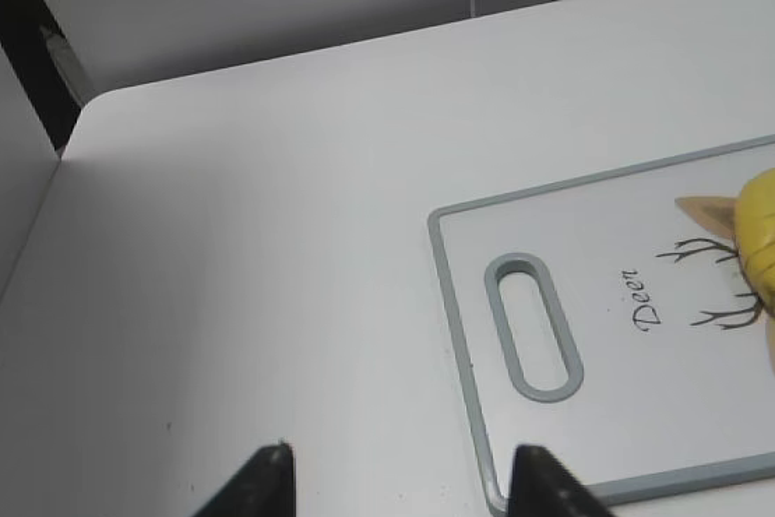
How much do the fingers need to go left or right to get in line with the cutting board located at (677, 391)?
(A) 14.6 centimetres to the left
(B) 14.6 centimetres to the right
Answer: B
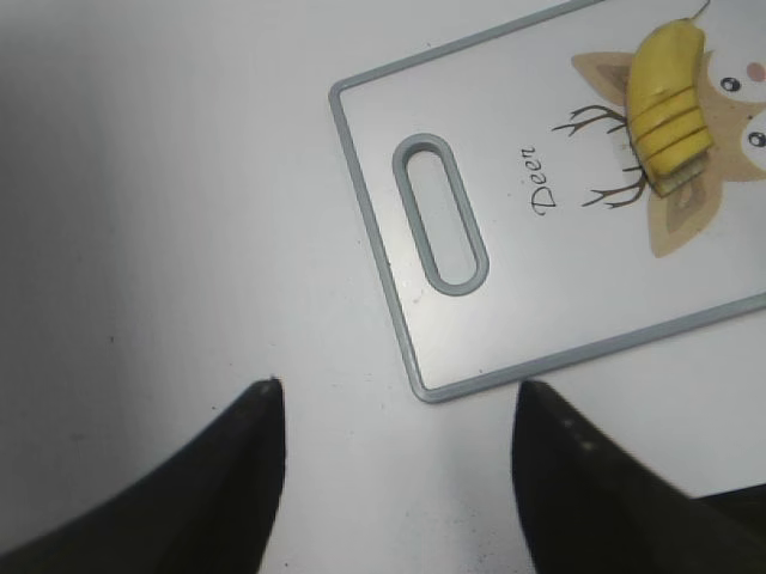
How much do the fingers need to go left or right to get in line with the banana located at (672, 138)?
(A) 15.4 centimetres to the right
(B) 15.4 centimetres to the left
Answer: A
